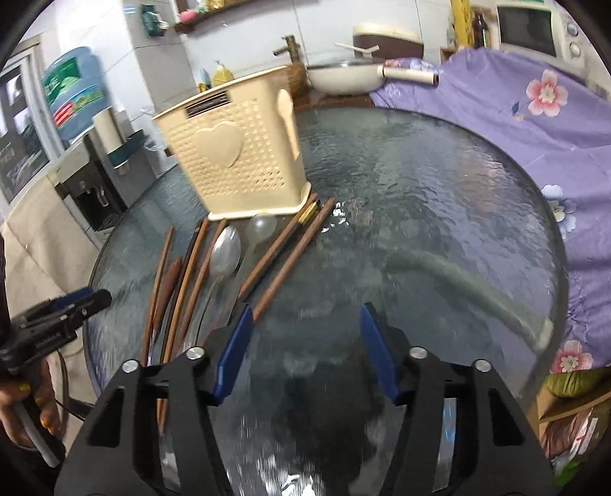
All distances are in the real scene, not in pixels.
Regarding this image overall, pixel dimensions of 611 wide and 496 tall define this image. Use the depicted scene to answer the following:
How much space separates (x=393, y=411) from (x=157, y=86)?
3.817ft

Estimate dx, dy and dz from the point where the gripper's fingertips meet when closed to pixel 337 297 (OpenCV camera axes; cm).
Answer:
(2.5, 0.4, 5.3)

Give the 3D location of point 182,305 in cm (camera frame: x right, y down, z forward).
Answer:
(-11.9, 5.8, 20.2)

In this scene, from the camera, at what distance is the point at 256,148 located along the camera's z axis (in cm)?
21.1

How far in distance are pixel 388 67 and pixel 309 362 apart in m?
0.811

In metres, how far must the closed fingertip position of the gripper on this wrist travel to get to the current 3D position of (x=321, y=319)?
0.048

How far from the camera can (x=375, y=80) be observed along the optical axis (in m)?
0.596

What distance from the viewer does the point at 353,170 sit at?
312 mm

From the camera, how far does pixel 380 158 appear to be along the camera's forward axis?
32.4 centimetres

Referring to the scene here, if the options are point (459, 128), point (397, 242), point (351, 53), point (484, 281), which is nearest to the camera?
point (484, 281)

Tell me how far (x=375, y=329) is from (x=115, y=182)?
0.995 meters

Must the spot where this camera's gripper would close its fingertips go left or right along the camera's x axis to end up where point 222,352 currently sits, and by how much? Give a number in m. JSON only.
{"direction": "left", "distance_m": 0.032}

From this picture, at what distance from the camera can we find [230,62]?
0.863 metres

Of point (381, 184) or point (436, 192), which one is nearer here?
point (436, 192)

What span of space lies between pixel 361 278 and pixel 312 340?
66mm

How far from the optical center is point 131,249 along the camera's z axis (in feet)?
1.000

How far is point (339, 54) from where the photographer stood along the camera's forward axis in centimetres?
83.6

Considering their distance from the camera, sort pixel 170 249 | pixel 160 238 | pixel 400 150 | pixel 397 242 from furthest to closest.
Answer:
1. pixel 400 150
2. pixel 160 238
3. pixel 170 249
4. pixel 397 242

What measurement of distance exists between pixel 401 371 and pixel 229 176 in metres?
0.241

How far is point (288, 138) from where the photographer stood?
0.214 m

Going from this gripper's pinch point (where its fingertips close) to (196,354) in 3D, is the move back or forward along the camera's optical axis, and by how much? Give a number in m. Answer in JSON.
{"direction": "back", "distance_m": 0.056}

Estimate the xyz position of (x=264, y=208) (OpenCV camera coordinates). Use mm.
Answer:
(-47, -44, 271)

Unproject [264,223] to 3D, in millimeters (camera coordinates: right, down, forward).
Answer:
(-43, -25, 244)

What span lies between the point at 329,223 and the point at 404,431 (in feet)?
0.704

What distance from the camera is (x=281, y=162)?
0.222 meters

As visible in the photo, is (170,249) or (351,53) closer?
(170,249)

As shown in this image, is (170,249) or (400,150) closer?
(170,249)
